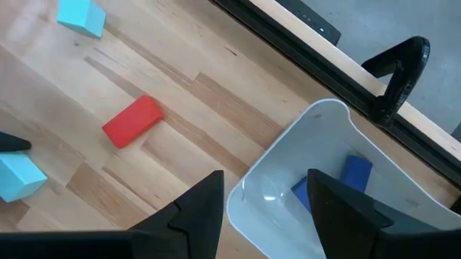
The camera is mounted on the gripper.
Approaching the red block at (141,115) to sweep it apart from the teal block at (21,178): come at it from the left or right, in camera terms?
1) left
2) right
1
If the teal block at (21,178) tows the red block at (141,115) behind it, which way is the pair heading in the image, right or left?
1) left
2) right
1
